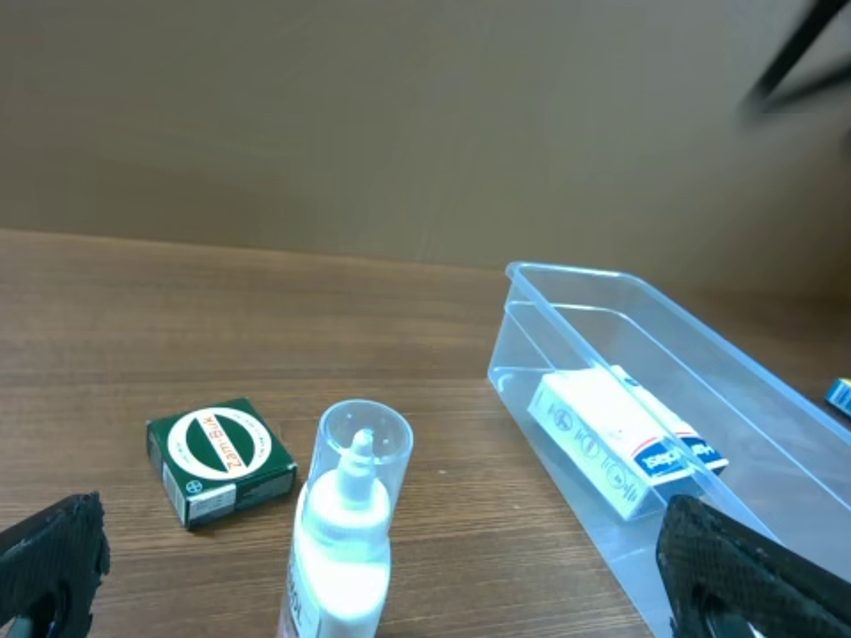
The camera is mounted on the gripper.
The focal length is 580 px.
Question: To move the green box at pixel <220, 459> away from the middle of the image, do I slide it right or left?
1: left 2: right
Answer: 1

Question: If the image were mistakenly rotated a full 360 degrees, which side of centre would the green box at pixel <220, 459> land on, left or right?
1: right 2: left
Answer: 2

